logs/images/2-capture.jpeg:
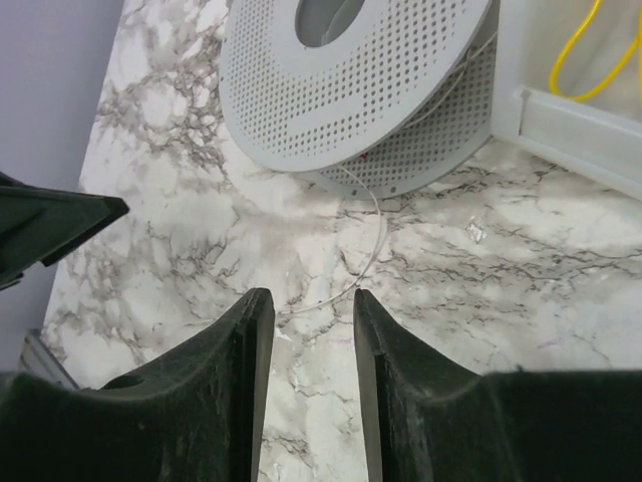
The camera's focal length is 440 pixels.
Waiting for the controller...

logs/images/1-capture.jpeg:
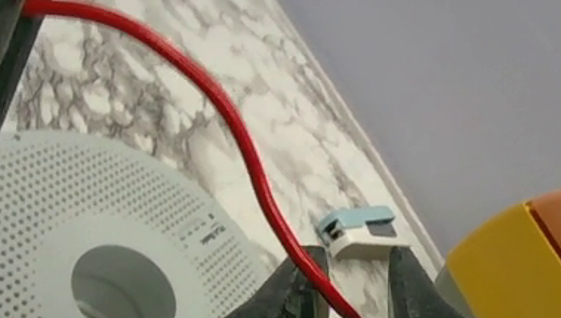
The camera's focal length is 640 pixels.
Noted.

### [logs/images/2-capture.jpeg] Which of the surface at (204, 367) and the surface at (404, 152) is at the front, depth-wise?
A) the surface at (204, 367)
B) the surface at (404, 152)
A

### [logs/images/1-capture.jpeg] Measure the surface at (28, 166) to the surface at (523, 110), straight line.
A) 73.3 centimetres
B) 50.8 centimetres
B

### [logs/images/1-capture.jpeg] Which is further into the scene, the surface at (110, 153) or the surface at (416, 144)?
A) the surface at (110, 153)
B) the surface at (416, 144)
B

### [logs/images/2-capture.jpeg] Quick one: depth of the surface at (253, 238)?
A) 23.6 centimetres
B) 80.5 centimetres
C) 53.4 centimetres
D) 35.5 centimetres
D

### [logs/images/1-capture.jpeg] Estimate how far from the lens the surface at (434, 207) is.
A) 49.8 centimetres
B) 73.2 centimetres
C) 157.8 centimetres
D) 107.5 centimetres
B

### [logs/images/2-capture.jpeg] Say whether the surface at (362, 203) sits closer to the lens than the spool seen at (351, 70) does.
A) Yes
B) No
B

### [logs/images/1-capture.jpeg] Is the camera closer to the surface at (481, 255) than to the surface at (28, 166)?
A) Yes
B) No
B

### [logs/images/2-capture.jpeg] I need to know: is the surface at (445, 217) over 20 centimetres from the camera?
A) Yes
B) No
A

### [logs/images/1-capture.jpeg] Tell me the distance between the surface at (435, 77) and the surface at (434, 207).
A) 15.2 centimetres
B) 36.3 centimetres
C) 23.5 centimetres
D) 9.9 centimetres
A

